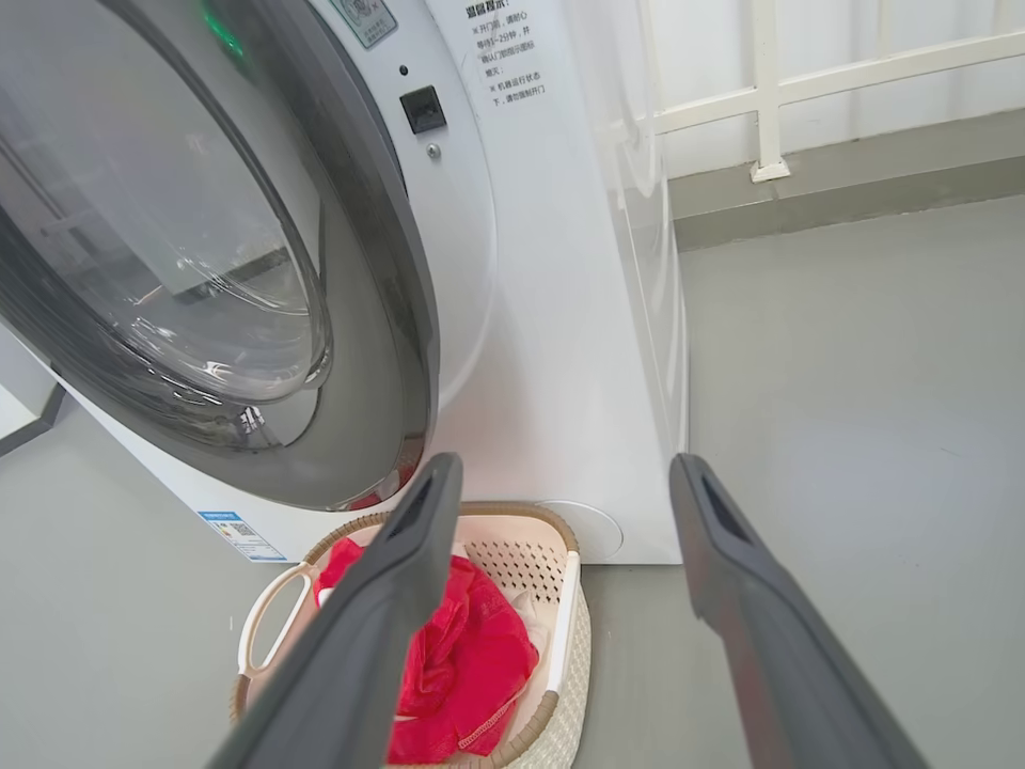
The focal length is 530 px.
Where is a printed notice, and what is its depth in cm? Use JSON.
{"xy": [494, 49], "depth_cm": 25.8}
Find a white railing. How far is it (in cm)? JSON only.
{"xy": [775, 92], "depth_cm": 95.0}
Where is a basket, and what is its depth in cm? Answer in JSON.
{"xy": [519, 540], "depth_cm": 48.8}
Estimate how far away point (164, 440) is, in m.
0.456
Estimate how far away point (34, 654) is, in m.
0.716
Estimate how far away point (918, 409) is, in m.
0.588
